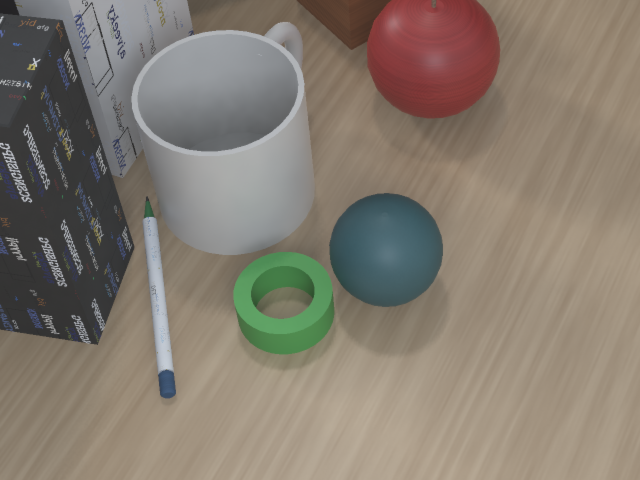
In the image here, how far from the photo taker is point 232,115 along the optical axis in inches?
26.15

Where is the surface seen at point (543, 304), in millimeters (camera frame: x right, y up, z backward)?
(113, -33, -597)

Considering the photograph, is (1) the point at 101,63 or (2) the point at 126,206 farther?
(2) the point at 126,206

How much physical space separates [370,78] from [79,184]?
220 millimetres

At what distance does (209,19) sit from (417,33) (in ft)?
0.549

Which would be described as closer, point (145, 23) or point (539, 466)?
point (539, 466)

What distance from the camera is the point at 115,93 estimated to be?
628mm

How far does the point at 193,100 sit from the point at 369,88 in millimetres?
111

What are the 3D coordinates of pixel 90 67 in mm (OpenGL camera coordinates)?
(-116, 87, -596)

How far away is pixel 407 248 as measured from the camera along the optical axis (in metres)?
0.562

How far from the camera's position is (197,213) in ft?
1.982

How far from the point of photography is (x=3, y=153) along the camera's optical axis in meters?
0.483

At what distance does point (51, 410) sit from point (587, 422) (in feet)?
0.849

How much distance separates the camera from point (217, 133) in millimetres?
673

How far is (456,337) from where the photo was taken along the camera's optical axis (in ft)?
1.933

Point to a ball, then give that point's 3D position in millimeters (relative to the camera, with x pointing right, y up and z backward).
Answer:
[386,249], at (32, -5, -561)

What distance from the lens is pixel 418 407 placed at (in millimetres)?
567

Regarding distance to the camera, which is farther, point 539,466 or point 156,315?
point 156,315
